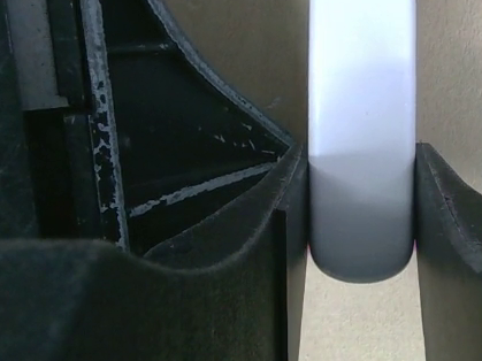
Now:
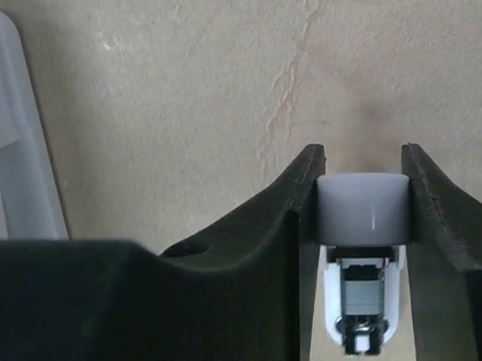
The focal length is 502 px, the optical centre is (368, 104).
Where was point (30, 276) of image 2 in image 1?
on the gripper
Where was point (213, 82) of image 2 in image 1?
out of view
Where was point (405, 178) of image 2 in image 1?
on the gripper
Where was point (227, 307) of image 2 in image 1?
on the gripper
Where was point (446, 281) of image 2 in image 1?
on the gripper
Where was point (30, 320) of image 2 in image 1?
on the gripper
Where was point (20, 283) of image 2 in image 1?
on the gripper
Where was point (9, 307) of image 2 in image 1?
on the gripper
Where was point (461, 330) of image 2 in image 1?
on the gripper
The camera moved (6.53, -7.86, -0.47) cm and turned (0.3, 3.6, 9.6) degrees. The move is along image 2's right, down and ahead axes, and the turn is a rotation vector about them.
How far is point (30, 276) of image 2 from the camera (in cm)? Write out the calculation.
In image 1: it moves with the camera, so can't triangulate
Depth by eye ≈ 3.2 cm
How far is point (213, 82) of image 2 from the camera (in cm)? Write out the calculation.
In image 1: out of view, so can't triangulate
Depth by eye ≈ 17.0 cm
